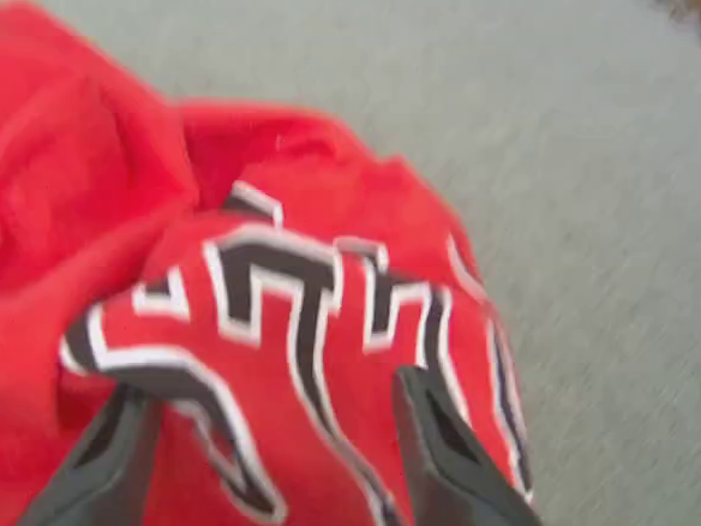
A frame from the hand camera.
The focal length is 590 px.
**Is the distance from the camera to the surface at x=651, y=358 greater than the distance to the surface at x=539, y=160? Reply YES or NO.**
NO

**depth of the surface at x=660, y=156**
12.9 in

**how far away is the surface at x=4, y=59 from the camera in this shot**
6.0 in

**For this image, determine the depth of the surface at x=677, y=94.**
14.8 in

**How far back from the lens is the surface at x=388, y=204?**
7.7 in

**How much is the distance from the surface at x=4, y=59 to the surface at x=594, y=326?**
8.8 in

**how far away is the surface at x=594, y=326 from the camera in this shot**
9.5 in

